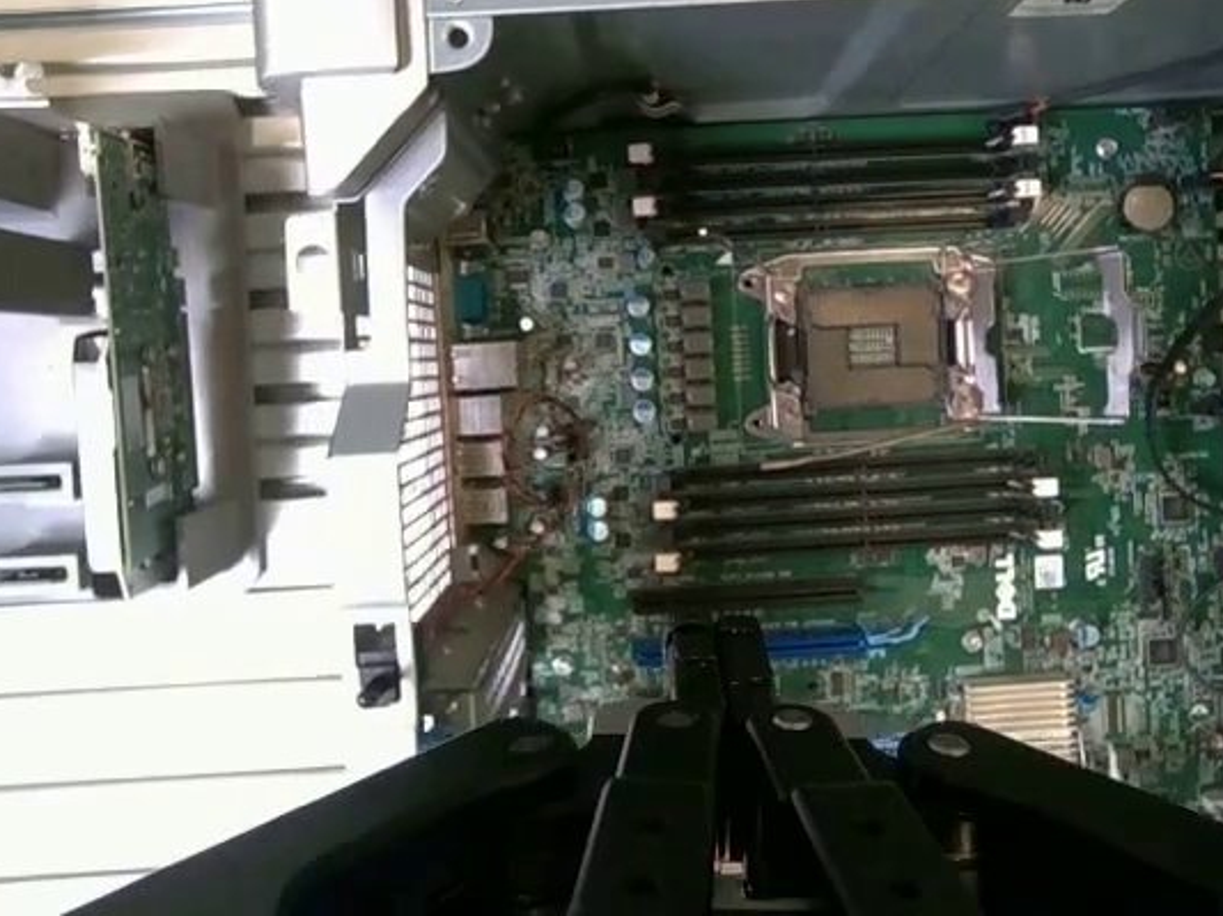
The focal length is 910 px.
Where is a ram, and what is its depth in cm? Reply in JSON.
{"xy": [145, 354], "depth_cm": 31.5}
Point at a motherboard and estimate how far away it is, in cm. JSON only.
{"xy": [581, 368], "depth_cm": 35.7}
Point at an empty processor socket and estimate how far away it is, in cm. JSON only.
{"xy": [875, 338], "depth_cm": 35.7}
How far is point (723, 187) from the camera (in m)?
0.354
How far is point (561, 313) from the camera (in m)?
0.358
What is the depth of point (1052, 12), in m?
0.253
